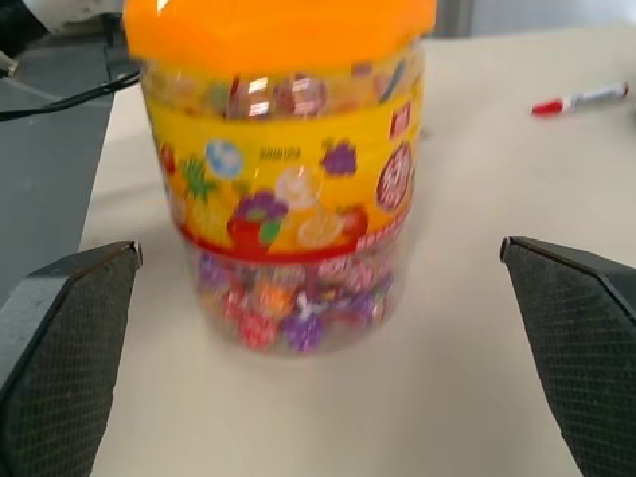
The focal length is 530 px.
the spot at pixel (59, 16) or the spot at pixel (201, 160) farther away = spot at pixel (59, 16)
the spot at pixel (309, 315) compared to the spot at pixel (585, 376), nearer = spot at pixel (585, 376)
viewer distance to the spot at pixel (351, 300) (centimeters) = 29.0
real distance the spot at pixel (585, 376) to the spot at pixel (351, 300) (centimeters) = 21.4
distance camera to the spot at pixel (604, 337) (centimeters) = 7.3
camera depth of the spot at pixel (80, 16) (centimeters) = 38.9
